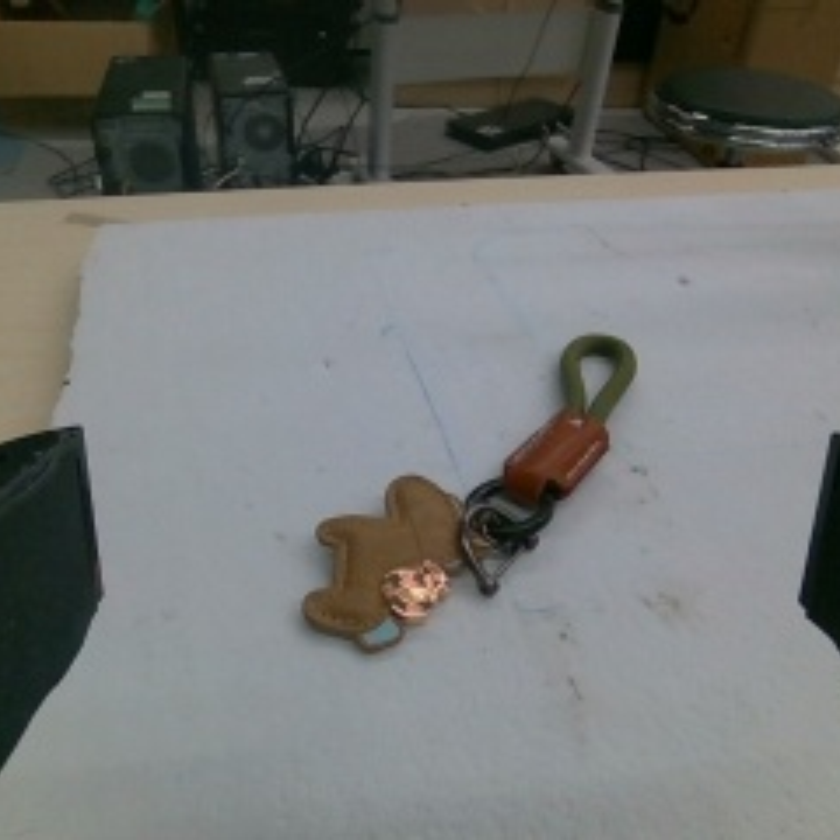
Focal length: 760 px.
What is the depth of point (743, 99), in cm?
122.3
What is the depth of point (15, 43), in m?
2.255
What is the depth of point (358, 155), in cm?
209.8
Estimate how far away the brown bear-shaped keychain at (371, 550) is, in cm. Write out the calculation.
Actual span ≈ 3.6 cm
Endpoints: (337, 519), (430, 605)
Span in the image = √((430 - 337)² + (605 - 519)²) = 127 px
Distance from the camera = focal length × actual span / span in the image = 760 × 3.6 / 127 = 21.5 cm
